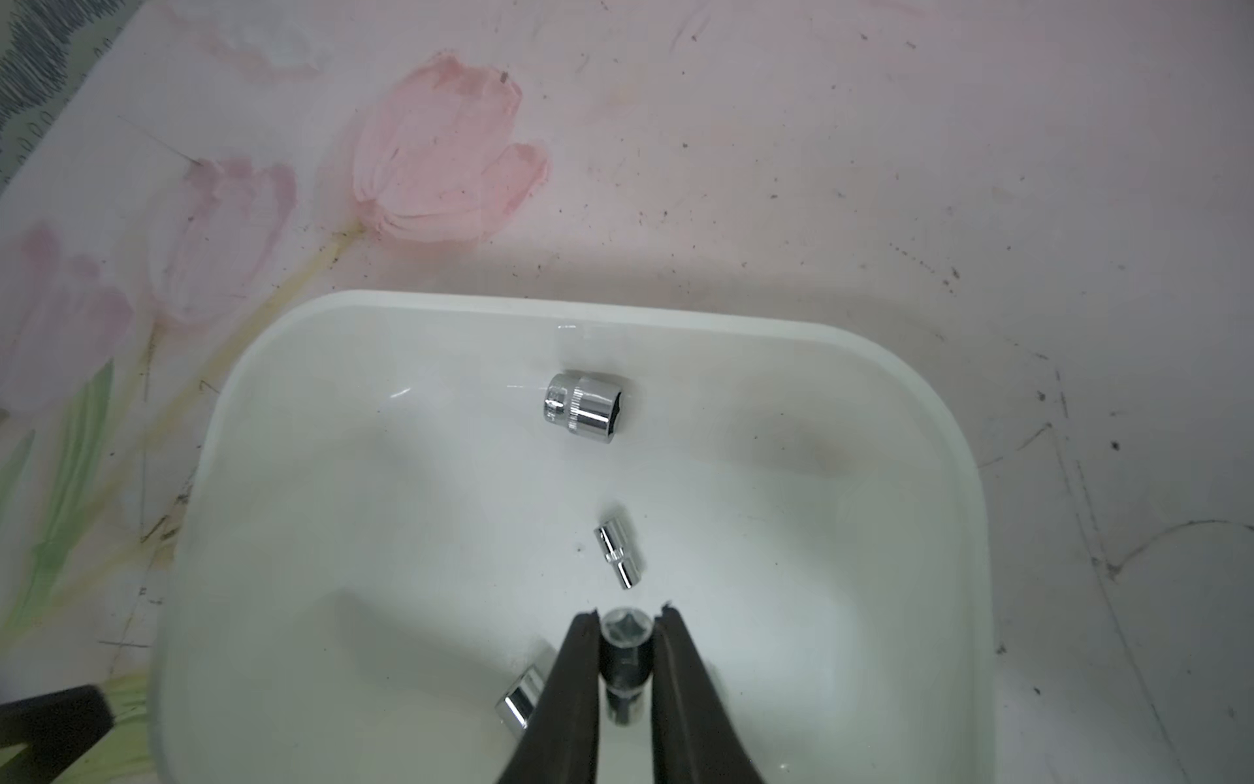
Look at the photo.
- Depth of the shiny chrome socket at (581, 401) from the viewer? [cm] Roughly is fine.
- Approximately 18 cm.
- For a two-finger grasp, how wide is the shiny chrome socket at (581, 401)? [cm] Roughly is fine.
- 3 cm, roughly.
